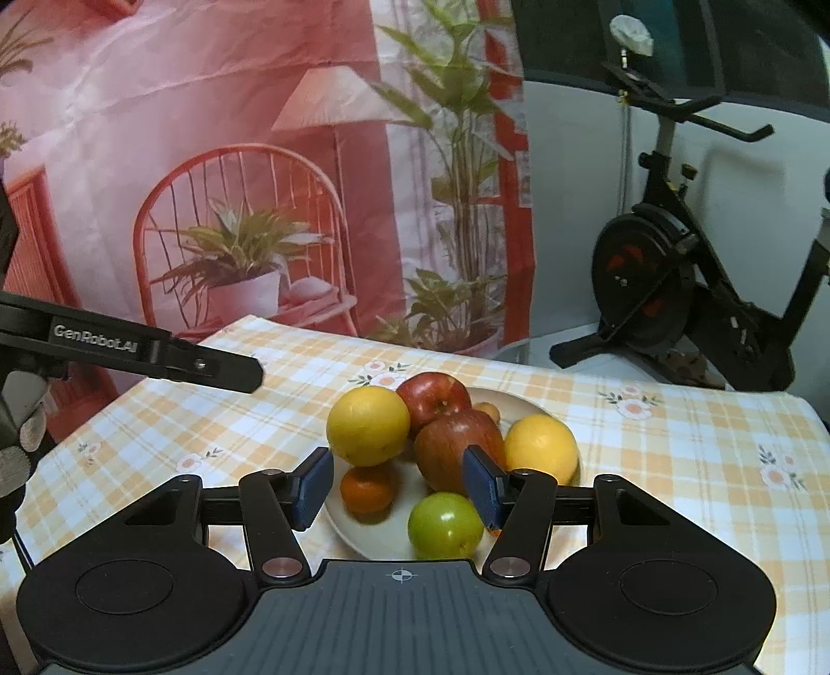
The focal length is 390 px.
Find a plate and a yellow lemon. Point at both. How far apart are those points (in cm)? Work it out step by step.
Plate: at (384, 540), depth ≈ 25.0 cm
Yellow lemon: at (367, 425), depth ≈ 25.6 cm
Gap across the image ≈ 8.2 cm
Depth gap = 25.6 - 25.0 = 0.6 cm
Distance = √(gap across the image² + depth gap²) = √(8.2² + 0.6²) = 8.2 cm
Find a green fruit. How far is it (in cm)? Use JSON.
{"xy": [445, 526], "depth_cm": 21.2}
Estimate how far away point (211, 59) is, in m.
0.460
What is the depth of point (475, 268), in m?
0.899
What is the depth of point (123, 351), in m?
0.120
